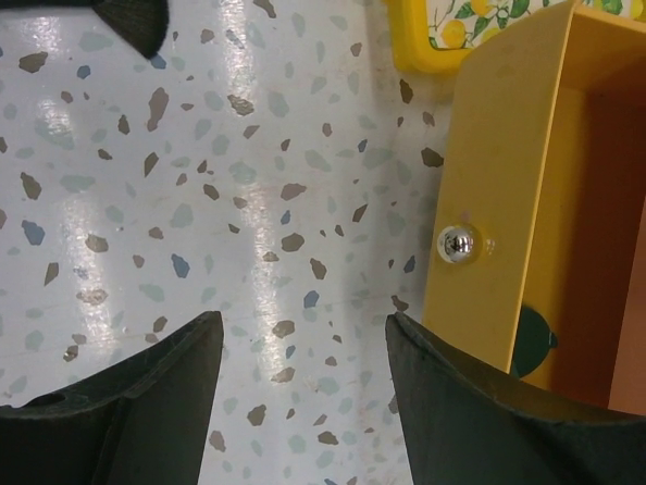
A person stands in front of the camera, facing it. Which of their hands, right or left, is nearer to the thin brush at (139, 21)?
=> Right.
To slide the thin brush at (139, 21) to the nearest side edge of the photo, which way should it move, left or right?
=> Left.
